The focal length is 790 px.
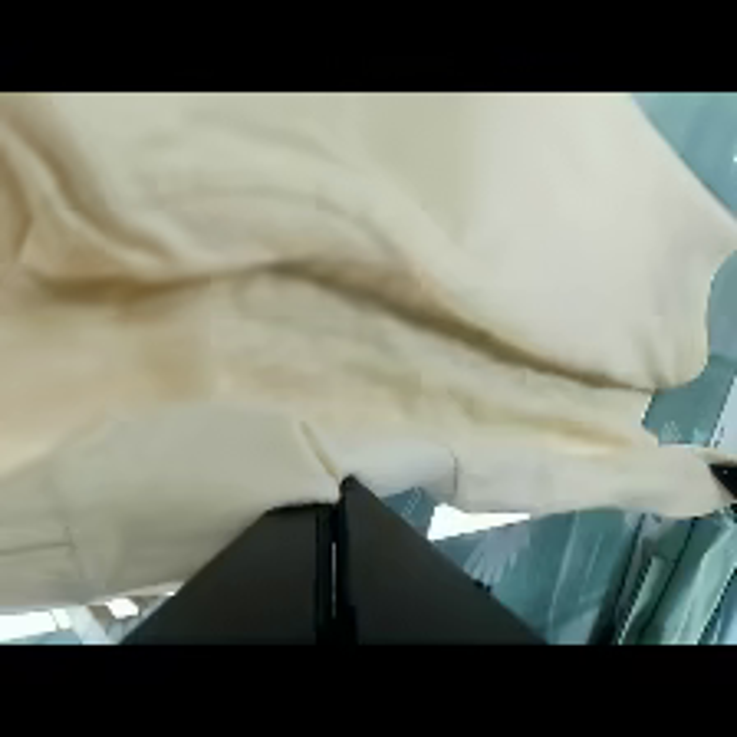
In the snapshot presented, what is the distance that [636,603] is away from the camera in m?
0.849

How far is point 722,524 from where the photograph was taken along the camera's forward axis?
2.899ft

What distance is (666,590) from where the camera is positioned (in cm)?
87.8

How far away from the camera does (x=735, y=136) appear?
1.976 ft
